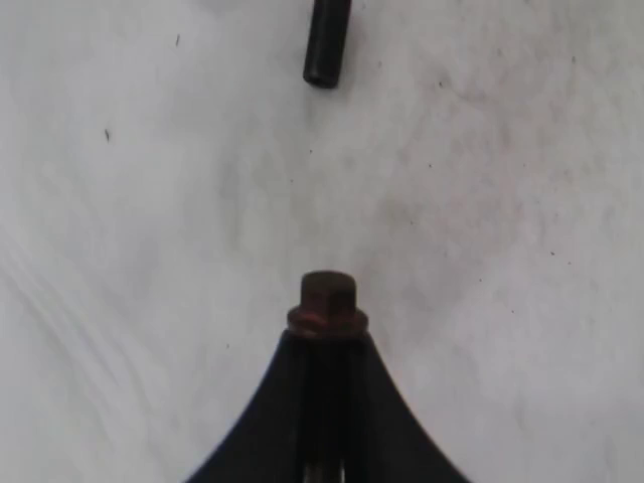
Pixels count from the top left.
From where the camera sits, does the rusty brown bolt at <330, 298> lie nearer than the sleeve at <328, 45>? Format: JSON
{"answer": true}
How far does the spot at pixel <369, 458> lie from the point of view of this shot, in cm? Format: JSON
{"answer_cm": 7.7}
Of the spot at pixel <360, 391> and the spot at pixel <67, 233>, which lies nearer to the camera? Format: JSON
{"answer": "spot at pixel <360, 391>"}
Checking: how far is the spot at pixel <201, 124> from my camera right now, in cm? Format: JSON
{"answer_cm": 21.0}
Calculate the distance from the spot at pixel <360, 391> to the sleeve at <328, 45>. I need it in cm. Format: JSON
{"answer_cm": 15.4}
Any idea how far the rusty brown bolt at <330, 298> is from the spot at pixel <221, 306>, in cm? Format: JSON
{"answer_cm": 13.0}
